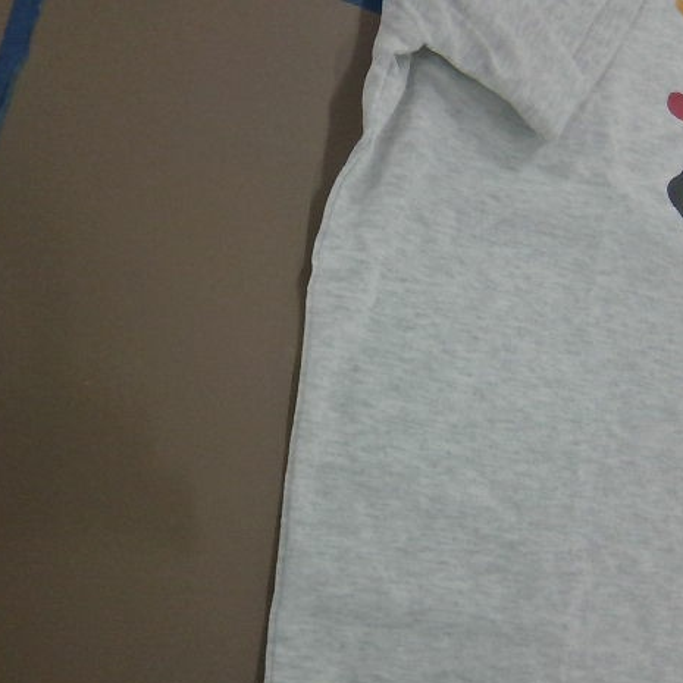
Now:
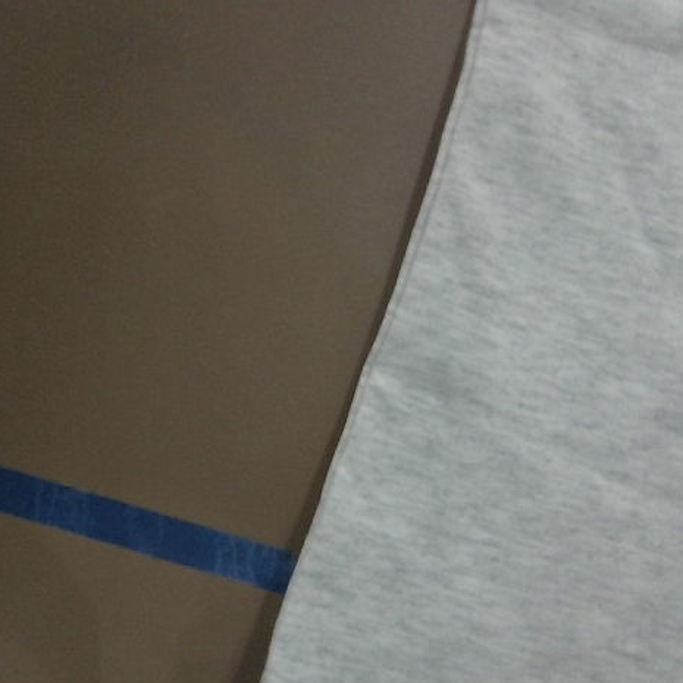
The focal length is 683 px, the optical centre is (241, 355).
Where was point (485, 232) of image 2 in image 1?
out of view
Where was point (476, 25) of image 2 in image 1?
[270, 647]
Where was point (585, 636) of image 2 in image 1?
out of view
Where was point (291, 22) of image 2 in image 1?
[131, 673]
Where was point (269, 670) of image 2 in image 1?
out of view
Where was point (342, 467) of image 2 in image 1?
out of view
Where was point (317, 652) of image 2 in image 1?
out of view
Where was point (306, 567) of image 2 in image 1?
out of view
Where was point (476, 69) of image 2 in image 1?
out of view
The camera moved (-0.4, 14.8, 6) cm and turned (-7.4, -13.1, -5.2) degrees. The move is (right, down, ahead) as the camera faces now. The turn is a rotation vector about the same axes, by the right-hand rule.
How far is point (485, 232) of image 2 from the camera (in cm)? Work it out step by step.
Match in image 1: out of view, so can't triangulate
Depth by eye ≈ 16.2 cm
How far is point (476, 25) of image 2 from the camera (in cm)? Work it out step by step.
Match in image 1: (270, 647)
Lens distortion: small
Corrected for the turn = (270, 647) rotated by (7.4, 13.1, 5.2) degrees = (403, 563)
Shift in y = 563 − 25 = 538 px
Pixels from centre = 563 − 355 = 208 px
Depth = (focal length × move down − pixels from centre × move ahead) ÷ shift = (683 × 14.8 − 208 × 6) ÷ 538 = (10108.4 − 1248) ÷ 538 = 8860.4 ÷ 538 = 16.5 cm
